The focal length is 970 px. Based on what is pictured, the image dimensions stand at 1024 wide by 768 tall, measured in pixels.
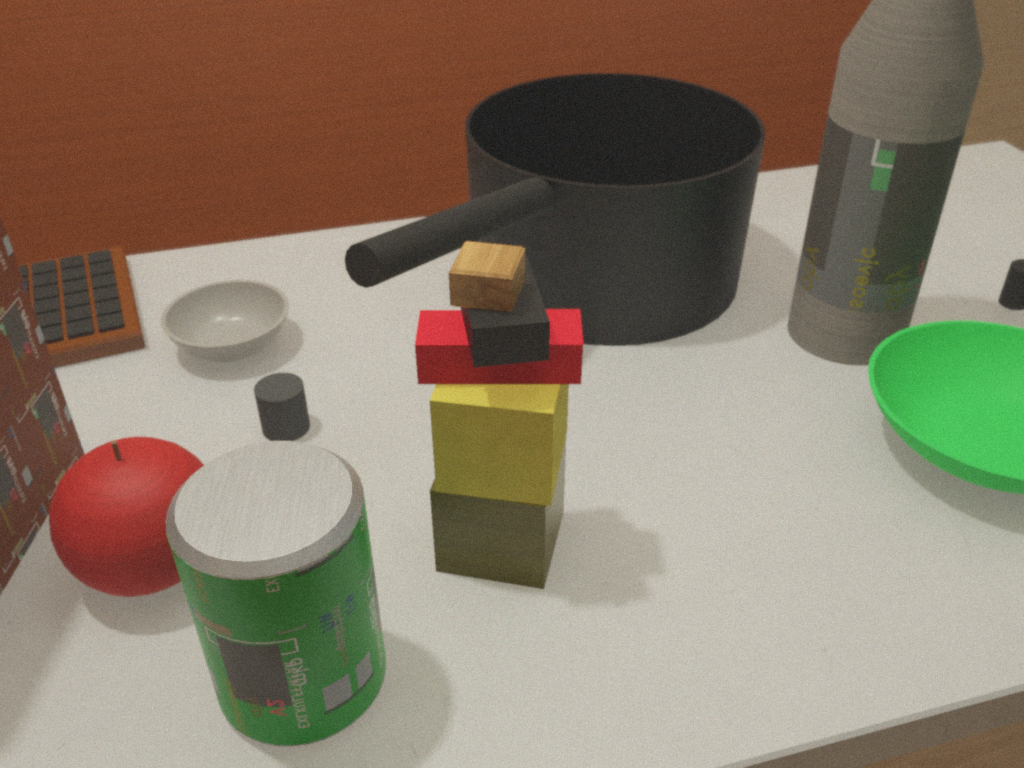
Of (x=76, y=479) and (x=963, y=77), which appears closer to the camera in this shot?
(x=76, y=479)

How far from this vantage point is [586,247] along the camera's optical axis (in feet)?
1.963

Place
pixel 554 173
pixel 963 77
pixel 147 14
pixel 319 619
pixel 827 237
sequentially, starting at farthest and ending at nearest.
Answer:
pixel 147 14 > pixel 554 173 > pixel 827 237 > pixel 963 77 > pixel 319 619

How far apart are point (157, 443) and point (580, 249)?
0.907 ft

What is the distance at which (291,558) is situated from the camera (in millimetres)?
343

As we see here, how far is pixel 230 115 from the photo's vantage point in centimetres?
90.3

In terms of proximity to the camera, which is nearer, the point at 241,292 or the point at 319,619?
the point at 319,619

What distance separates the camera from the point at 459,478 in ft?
1.446

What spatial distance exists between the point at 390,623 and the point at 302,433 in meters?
0.153

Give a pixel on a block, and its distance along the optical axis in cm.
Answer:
[487,276], 38.8 cm

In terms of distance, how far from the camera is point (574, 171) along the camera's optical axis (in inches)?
30.33

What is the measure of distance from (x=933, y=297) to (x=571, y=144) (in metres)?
0.291

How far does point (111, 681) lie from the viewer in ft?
1.416

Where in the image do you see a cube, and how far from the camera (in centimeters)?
(499, 439), 42.3 centimeters

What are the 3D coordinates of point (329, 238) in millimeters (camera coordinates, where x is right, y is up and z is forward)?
(-144, 115, 765)

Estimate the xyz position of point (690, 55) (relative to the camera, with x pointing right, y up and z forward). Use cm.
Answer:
(18.3, 33.7, 99.4)

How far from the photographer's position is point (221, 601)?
35.0cm

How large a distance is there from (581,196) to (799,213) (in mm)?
292

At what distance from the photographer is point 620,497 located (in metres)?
0.525
